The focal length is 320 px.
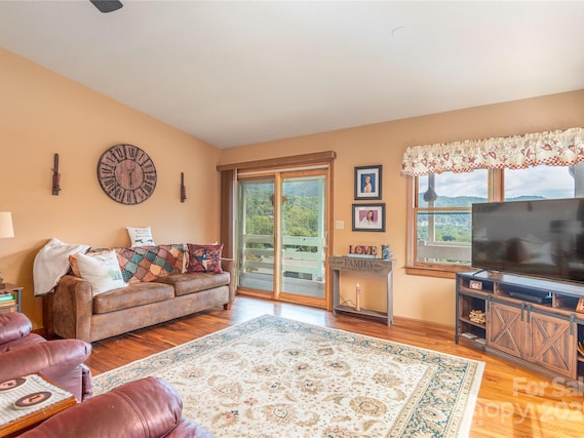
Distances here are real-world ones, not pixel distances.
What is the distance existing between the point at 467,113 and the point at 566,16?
1.40m

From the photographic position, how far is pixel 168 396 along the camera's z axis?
3.69ft

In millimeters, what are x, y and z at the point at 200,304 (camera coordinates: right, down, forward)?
(-1158, 1080, 4088)

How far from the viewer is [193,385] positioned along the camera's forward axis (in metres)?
2.41

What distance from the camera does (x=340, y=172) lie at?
4495mm

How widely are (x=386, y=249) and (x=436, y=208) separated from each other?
2.48 feet

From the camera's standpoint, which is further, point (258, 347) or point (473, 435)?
point (258, 347)

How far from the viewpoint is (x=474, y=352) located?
3091 mm

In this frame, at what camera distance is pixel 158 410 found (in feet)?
3.43

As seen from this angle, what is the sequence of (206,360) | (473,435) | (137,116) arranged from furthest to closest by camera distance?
(137,116)
(206,360)
(473,435)

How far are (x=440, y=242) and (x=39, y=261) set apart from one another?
4.42 meters

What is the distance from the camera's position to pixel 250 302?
4.97 metres

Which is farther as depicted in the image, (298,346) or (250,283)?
(250,283)

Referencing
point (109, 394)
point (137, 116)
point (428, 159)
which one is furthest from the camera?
point (137, 116)

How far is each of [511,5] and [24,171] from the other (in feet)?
15.1

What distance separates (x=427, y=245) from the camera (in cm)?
387

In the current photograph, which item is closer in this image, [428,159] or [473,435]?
[473,435]

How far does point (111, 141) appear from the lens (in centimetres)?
418

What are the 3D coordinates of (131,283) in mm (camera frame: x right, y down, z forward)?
(-1931, 779, 3883)

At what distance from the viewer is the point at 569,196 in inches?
122

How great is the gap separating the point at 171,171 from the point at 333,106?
2.64 m

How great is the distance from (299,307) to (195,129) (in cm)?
313

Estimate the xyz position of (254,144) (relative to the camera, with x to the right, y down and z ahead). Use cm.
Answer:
(-63, -123, 531)
